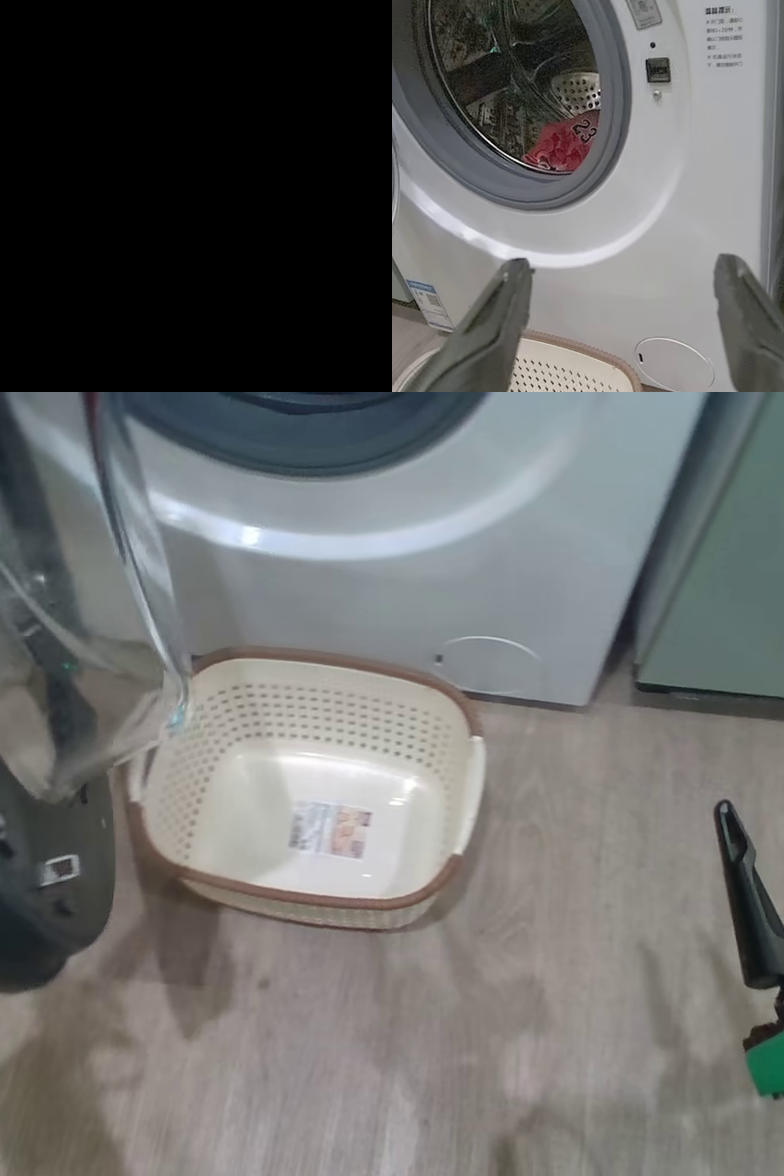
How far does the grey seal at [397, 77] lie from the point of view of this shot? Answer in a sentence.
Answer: Its depth is about 56 cm.
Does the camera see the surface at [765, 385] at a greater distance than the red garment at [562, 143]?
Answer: no
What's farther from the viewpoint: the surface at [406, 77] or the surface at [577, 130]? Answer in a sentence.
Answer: The surface at [577, 130] is further away.
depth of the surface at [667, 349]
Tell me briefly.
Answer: About 59 cm from the camera.
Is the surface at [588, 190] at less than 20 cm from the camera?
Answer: no
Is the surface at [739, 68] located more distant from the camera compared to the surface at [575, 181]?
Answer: no
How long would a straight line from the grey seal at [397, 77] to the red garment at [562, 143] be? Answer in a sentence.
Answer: That's roughly 23 cm.
